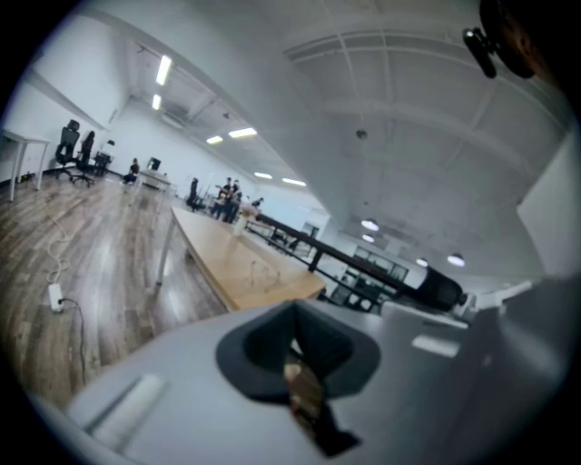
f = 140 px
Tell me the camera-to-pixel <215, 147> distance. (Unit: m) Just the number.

4.70

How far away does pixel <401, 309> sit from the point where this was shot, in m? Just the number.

0.11

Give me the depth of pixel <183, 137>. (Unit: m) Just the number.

3.77

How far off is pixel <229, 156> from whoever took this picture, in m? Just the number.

5.07

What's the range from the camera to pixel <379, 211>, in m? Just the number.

4.64

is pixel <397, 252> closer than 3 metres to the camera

no

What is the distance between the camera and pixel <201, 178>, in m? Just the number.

4.74

